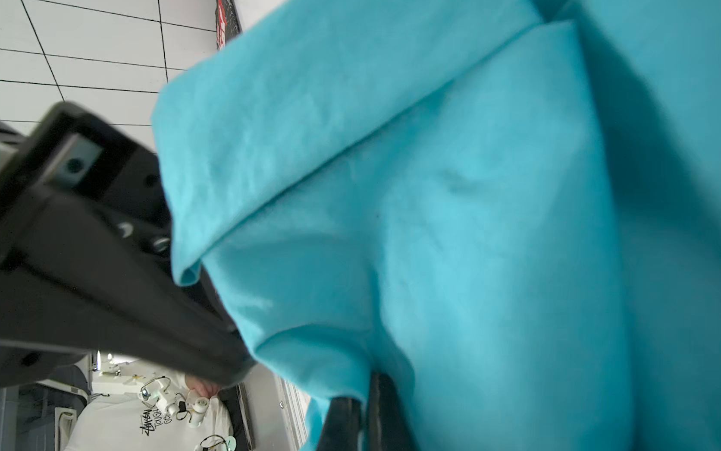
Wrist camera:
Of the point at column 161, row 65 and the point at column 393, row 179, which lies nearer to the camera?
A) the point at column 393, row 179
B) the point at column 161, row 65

A

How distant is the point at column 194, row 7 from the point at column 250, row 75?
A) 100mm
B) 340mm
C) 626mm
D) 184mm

C

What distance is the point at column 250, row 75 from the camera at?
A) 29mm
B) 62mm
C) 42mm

B

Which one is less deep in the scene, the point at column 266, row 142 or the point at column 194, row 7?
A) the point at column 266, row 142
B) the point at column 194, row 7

A

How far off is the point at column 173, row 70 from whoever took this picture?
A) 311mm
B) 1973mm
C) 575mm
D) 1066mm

C

